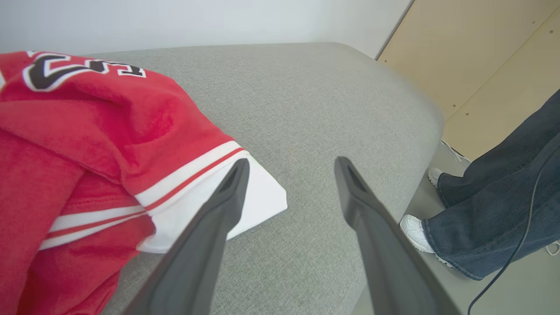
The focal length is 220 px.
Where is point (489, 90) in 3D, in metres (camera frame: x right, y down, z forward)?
(0.970, -0.308, 0.977)

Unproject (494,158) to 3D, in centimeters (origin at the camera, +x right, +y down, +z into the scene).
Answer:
(65.6, 0.6, 64.8)

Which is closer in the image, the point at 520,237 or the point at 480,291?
the point at 520,237

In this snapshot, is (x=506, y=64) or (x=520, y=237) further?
(x=506, y=64)

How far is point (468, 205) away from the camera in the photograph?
2.010 ft

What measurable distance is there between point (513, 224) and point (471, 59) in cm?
85.3

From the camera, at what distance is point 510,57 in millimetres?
896

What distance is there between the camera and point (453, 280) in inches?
25.84

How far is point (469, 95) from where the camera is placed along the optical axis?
3.354ft

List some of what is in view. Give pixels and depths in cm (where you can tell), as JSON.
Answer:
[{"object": "wooden panel", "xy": [481, 52], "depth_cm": 93.8}, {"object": "seat", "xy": [328, 96]}]

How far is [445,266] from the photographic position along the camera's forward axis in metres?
0.673

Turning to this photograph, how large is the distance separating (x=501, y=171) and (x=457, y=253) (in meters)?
0.264

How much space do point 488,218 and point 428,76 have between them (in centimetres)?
79.5

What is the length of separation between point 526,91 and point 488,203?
2.511ft

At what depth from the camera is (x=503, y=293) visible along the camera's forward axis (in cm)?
65.7

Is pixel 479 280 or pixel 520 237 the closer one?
pixel 520 237

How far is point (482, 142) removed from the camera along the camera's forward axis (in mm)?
1086

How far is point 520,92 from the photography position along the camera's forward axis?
2.991ft
